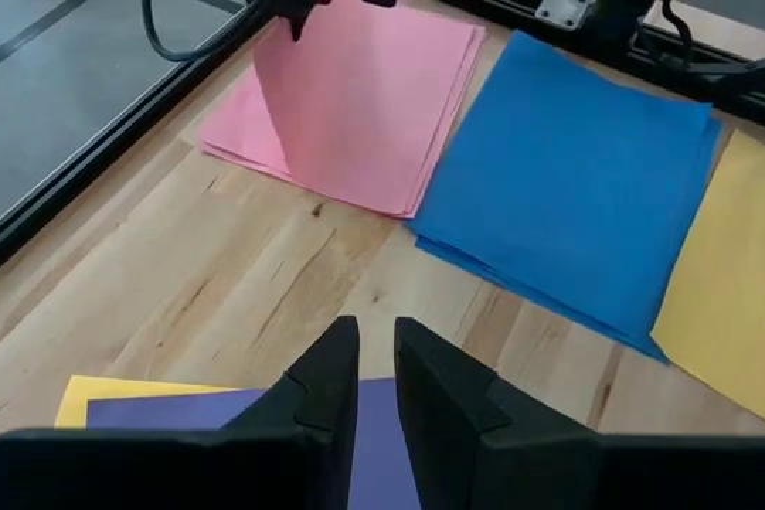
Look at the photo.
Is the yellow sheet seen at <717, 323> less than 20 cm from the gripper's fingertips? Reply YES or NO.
NO
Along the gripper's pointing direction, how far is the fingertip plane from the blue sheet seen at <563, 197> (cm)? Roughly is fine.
35 cm ahead.
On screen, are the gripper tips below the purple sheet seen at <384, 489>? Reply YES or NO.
NO.
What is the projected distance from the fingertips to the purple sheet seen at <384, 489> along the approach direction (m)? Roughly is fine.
0.15 m forward.
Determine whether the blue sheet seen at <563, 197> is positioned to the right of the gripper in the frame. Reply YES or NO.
YES
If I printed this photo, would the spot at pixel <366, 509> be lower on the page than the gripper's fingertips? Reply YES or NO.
YES.
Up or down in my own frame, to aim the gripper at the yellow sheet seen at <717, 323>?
It's down in the gripper's frame.
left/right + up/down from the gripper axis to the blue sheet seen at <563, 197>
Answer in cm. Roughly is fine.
It's 22 cm right and 4 cm down in the gripper's frame.
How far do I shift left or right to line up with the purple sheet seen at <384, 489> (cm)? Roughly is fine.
3 cm right, roughly.
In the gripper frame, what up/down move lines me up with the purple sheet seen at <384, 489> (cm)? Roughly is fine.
Move 21 cm down.
